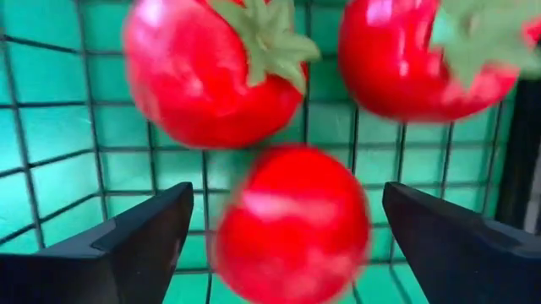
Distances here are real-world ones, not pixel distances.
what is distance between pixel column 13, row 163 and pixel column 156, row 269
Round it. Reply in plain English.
Straight-line distance, pixel column 13, row 163 to pixel column 156, row 269: 15 cm.
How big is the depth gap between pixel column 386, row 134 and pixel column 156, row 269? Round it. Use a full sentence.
Depth-wise, pixel column 386, row 134 exceeds pixel column 156, row 269 by 10 cm.
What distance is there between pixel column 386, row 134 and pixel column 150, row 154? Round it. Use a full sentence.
The real-world distance between pixel column 386, row 134 and pixel column 150, row 154 is approximately 15 cm.
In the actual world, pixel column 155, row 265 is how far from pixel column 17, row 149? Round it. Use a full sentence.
A string stretched from pixel column 155, row 265 to pixel column 17, row 149 would measure 15 cm.
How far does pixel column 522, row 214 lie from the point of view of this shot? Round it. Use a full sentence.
As far as I can tell, pixel column 522, row 214 is 18 cm from the camera.
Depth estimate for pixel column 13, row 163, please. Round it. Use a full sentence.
From where the picture was taken, pixel column 13, row 163 is about 16 cm away.
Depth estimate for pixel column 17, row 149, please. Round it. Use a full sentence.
The image puts pixel column 17, row 149 at a depth of 16 cm.
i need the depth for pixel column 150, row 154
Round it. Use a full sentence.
The scene depth at pixel column 150, row 154 is 17 cm.
